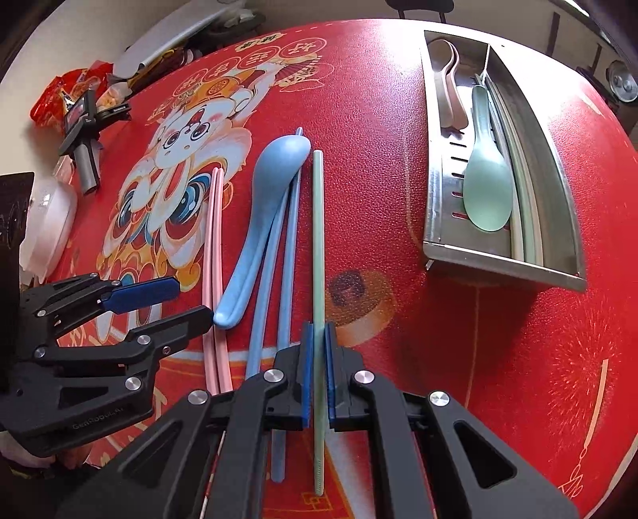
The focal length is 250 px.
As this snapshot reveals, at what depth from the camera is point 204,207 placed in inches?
7.33

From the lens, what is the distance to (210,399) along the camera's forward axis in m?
0.066

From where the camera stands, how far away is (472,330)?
11.3 cm

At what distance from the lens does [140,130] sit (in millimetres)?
301

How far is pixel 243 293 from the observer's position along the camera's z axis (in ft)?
0.470

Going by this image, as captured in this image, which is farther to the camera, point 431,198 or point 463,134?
point 463,134

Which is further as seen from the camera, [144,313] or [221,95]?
[221,95]

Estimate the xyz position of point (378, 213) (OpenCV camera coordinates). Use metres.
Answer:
(0.039, -0.033, 0.148)

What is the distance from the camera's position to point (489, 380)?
0.334ft

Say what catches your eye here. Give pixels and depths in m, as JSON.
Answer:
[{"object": "green chopstick", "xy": [317, 240], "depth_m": 0.148}, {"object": "red cloth", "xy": [399, 180], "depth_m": 0.152}, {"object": "steel tray", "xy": [507, 268], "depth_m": 0.082}, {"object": "blue spoon", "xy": [259, 224], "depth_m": 0.156}, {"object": "pinkish spoon", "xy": [451, 84], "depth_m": 0.144}, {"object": "green spoon", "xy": [487, 192], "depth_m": 0.121}]

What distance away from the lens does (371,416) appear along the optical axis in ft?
0.212

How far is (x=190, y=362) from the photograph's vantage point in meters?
0.147

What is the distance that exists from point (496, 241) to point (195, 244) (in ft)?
0.704

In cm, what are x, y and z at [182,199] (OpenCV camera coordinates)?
(-12.5, -6.2, 19.8)

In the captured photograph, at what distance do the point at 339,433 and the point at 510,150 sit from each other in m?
0.232

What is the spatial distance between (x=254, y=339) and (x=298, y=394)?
2.68 inches

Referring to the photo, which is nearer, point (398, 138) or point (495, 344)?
point (495, 344)

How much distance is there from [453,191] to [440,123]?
0.217 feet
